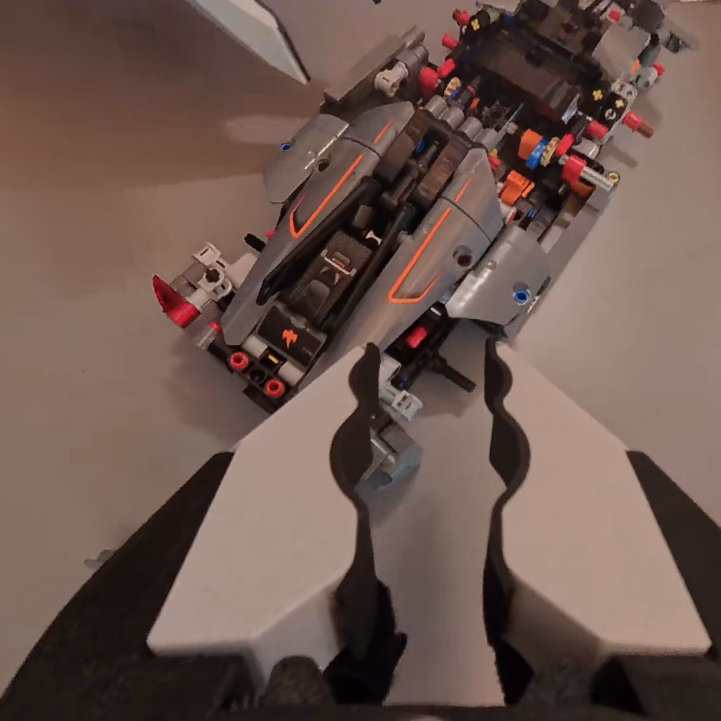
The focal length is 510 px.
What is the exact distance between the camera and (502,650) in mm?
183

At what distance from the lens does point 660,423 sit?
0.678 ft

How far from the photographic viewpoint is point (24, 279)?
25.8cm

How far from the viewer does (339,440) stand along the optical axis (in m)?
0.098

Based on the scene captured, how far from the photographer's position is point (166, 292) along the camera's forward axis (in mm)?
194

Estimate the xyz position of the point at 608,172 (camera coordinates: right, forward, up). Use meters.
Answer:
(0.128, 0.250, 0.094)

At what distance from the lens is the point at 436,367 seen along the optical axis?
8.19 inches

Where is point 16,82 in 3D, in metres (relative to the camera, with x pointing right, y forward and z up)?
(-0.168, 0.296, 0.137)

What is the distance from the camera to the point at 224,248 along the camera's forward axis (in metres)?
0.255

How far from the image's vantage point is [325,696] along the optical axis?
0.056 metres

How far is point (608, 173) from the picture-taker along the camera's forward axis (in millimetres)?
250

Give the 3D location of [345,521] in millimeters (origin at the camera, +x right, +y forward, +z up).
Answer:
(-2, 78, -25)
